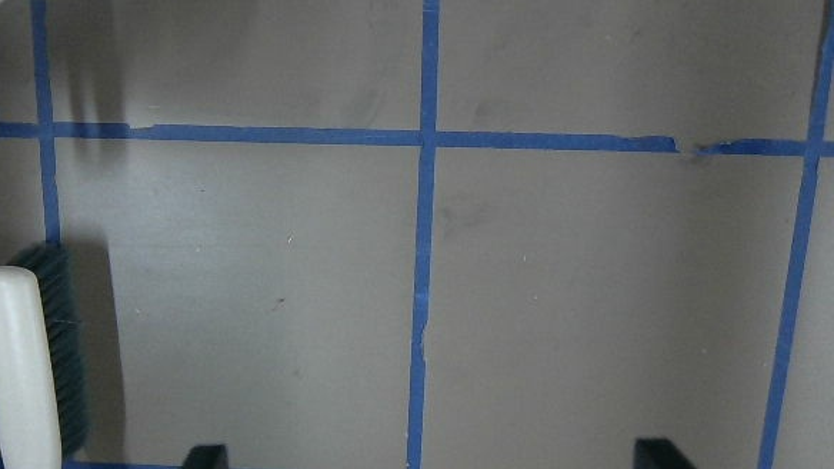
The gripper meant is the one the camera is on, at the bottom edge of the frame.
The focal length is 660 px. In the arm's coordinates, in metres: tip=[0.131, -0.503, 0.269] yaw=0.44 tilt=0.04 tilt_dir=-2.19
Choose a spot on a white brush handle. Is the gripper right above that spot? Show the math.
White brush handle: pixel (10, 310)
Where the gripper would land: (416, 255)
Error right in the image ≈ -0.241 m
Error up in the image ≈ -0.019 m
Image right, in the arm's axes = (cos(yaw), sin(yaw)) = (cos(0.44), sin(0.44)) = (0.905, 0.426)
Image up, in the arm's axes = (-sin(yaw), cos(yaw)) = (-0.426, 0.905)
Move = error right * image right + error up * image up = -0.241 * (0.905, 0.426) + (-0.019) * (-0.426, 0.905) = (-0.210, -0.120) m
Target = tip + move = (0.131, -0.503) + (-0.210, -0.120) = (-0.079, -0.623) m
Length of the move = sqrt((-0.210)^2 + (-0.120)^2) = 0.242 m
Lined up (within 0.02 m)? 0.242 >= 0.02, so no
